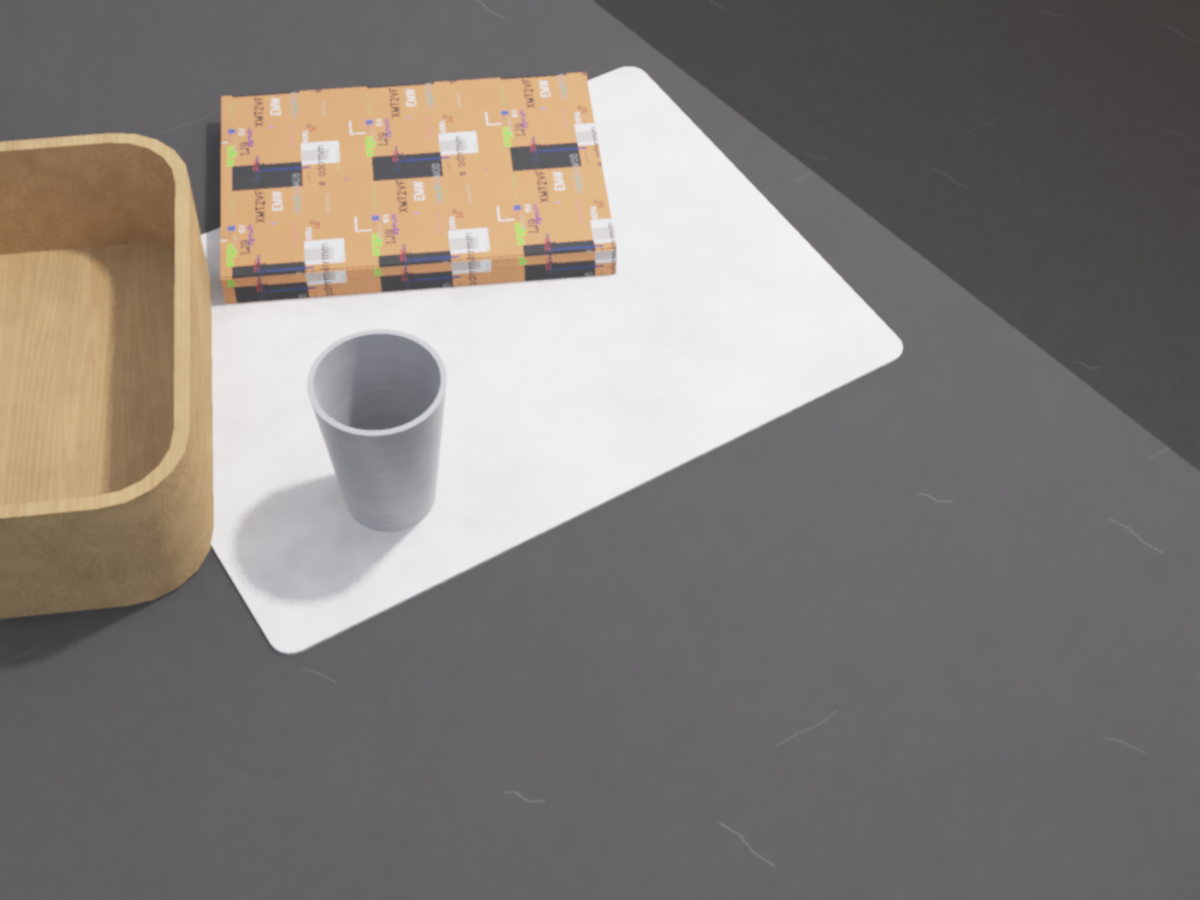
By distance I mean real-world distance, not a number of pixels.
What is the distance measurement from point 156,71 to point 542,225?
0.300 meters

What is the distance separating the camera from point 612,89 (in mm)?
1198

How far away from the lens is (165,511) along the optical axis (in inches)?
35.78

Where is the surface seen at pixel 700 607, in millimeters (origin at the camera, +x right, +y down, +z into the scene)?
(52, 81, 955)

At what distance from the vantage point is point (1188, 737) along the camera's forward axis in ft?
2.994

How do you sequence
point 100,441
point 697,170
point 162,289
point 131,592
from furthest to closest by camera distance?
point 697,170, point 162,289, point 100,441, point 131,592

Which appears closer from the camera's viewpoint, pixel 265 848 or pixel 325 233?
pixel 265 848

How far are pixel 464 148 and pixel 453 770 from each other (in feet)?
1.349

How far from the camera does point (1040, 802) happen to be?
0.889 m

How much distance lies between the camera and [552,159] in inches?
44.28

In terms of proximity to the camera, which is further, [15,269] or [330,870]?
[15,269]

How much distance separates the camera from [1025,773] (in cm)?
89.9

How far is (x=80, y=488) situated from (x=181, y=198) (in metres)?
0.166

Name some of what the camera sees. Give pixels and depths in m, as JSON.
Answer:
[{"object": "cup", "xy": [378, 399], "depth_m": 0.971}]

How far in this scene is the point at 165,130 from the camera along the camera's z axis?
116.9cm

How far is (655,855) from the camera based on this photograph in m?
0.869

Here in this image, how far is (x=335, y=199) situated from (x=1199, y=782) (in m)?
0.579

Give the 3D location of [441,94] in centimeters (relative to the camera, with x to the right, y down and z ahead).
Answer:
(-9.9, -22.1, 115.9)
